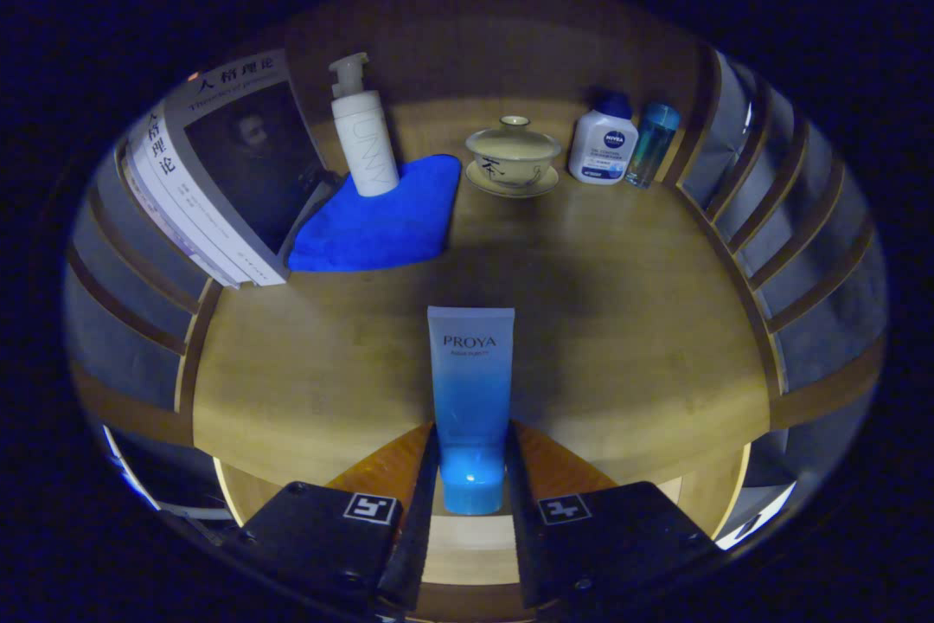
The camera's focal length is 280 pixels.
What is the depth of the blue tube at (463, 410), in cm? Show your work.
Physical size ≈ 3.3 cm
Opposite edges: (434, 410), (510, 412)
Apparent size = √((510 - 434)² + (412 - 410)²) = 76 px
Distance = focal length · physical size / apparent size = 280 · 3.3 / 76 = 12.2 cm
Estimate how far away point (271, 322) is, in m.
0.181
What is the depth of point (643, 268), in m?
0.199
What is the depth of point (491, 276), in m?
0.196
